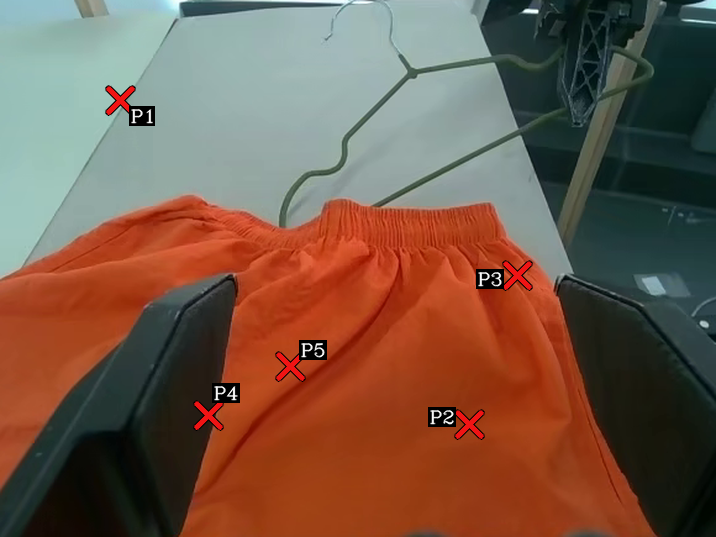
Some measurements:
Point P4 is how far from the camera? 8.5 centimetres
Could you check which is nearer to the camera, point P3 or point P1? Point P3
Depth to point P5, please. 25.3 centimetres
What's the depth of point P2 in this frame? 23.3 centimetres
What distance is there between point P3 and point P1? 49.8 centimetres
